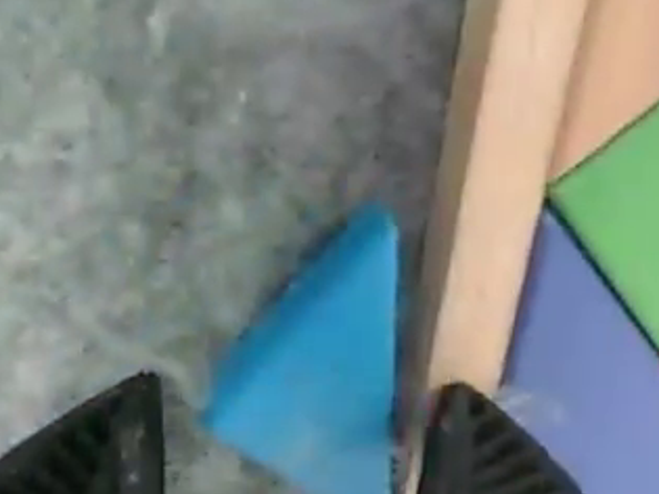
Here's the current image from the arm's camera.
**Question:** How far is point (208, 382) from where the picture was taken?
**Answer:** 120 millimetres

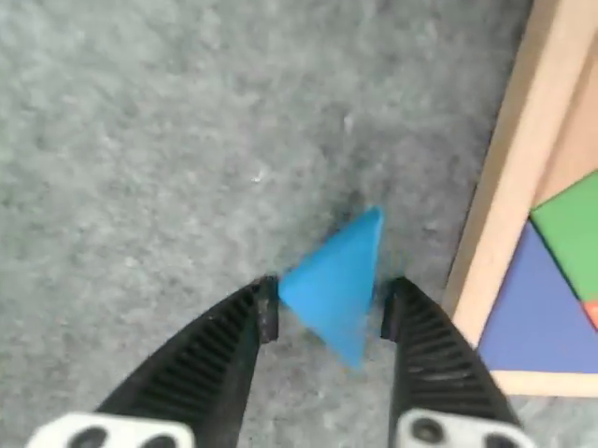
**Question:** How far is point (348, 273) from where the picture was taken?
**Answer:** 107 millimetres

